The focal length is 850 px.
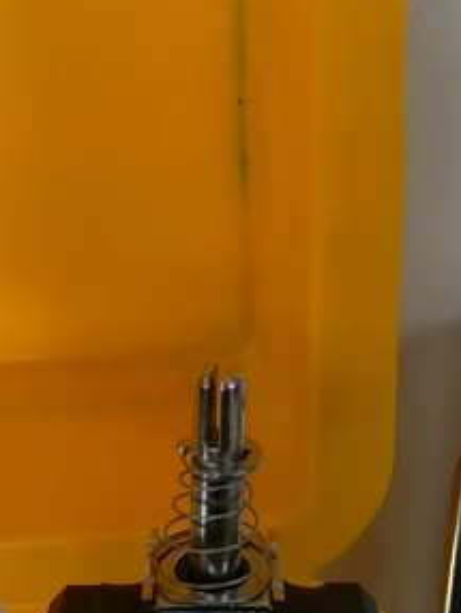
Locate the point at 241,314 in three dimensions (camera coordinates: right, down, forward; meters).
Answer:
(0.003, 0.002, 0.225)

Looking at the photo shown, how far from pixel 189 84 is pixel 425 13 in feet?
0.198

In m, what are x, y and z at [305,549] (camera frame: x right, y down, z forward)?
(0.015, 0.048, 0.176)

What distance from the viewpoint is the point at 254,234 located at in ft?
0.707

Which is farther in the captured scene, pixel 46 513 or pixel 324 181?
pixel 46 513

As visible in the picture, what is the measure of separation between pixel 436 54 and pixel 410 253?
0.053m

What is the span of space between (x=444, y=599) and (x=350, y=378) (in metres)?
0.109

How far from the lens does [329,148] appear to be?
0.141 meters

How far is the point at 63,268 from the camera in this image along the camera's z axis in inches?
8.49

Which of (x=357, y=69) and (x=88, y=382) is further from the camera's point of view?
(x=88, y=382)

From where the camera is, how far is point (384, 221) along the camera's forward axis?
147mm

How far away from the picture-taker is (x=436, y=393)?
0.245 metres

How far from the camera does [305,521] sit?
17.3cm

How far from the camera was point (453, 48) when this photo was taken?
20.4 cm

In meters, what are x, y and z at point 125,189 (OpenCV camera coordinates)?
(-0.026, -0.029, 0.209)

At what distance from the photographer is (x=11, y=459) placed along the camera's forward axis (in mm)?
193

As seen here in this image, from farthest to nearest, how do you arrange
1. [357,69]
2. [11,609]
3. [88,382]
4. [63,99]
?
[88,382]
[63,99]
[11,609]
[357,69]

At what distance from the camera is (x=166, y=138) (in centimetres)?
20.4

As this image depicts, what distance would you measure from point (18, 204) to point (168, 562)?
125mm

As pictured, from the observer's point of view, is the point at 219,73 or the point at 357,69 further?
the point at 219,73

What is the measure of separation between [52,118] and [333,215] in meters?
0.086

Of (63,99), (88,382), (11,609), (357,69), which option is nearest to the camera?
(357,69)

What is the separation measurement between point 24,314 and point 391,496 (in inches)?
4.78
